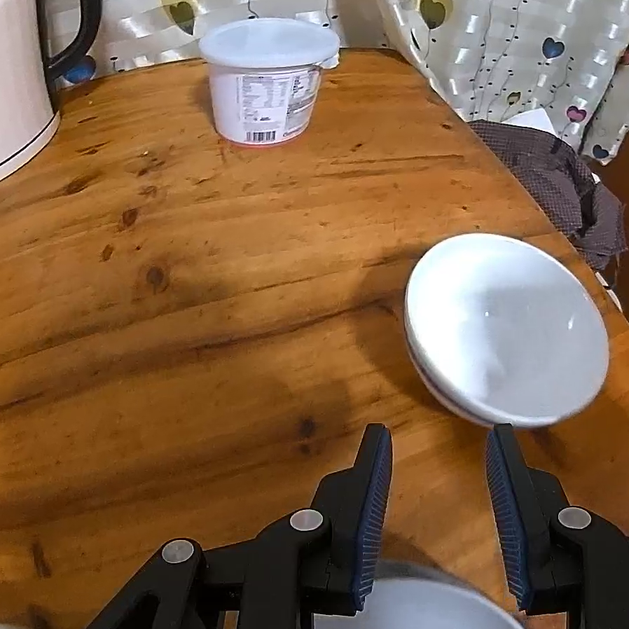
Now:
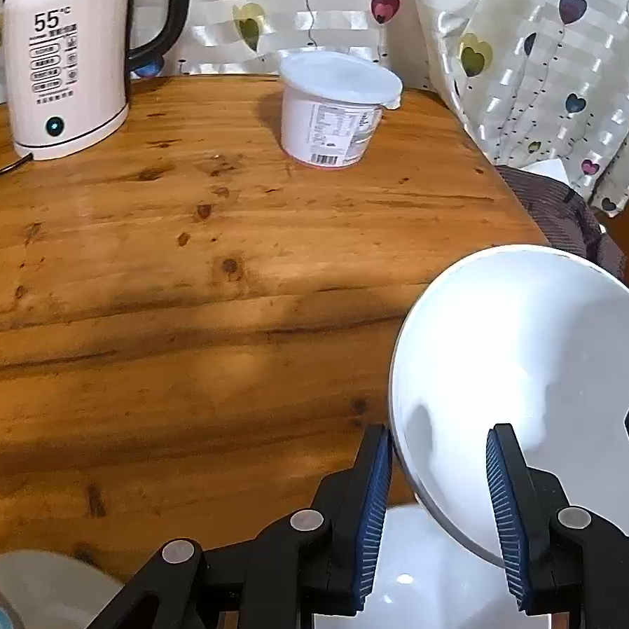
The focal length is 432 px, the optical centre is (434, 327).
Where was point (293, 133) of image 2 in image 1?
[223, 113]
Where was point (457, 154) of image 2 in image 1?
[420, 111]
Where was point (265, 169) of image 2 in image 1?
[197, 157]
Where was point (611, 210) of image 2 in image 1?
[604, 157]
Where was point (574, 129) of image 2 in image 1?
[555, 75]
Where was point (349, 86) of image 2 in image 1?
[274, 50]
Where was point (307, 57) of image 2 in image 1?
[232, 27]
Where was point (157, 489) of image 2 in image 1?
[95, 544]
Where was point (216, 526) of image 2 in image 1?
hidden
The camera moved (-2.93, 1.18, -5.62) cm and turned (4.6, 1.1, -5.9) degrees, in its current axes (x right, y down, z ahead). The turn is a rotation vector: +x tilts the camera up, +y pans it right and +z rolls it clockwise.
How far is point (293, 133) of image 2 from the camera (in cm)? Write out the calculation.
Match in image 1: (223, 113)
Lens distortion: too large to triangulate
Estimated depth ~ 35.9 cm
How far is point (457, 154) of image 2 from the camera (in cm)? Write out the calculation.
Match in image 1: (420, 111)
Lens distortion: too large to triangulate
Estimated depth ~ 49.9 cm
